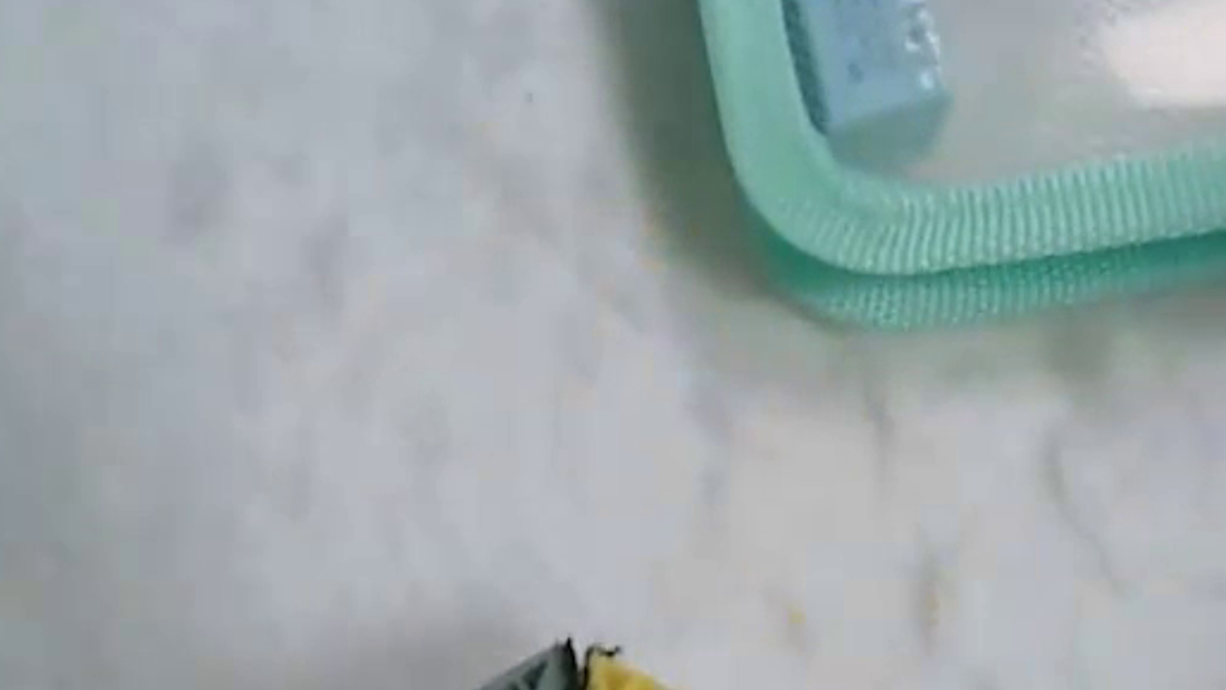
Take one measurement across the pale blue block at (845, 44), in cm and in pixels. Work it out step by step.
Physical size ≈ 2.2 cm
Edge pixels: (796, 52), (934, 30)
Apparent size = sqrt((934 - 796)^2 + (52 - 30)^2) = 140 px
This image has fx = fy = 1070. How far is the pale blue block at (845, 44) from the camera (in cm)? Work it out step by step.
Distance = focal length * physical size / apparent size = 1070 * 2.2 / 140 = 16.8 cm
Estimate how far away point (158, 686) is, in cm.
17.4
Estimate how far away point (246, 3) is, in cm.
19.2
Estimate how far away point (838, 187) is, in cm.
16.6
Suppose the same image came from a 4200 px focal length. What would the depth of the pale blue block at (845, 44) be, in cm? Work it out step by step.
Distance = focal length * physical size / apparent size = 4200 * 2.2 / 140 = 66.0 cm
